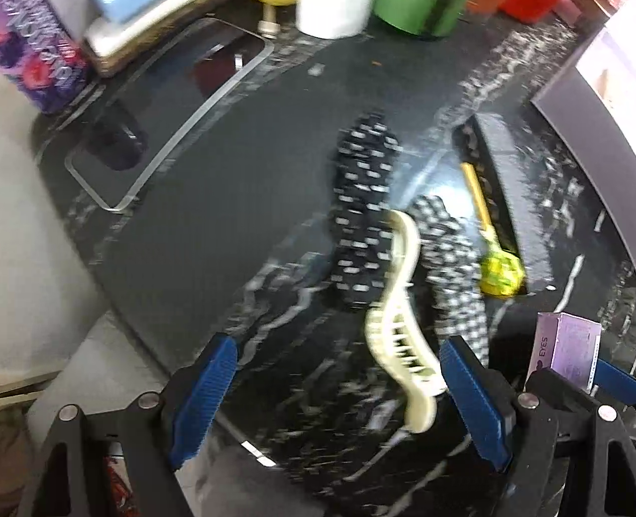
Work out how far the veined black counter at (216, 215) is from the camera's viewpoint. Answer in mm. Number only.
162
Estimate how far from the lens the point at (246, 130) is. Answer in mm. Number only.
169
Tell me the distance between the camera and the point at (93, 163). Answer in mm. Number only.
159
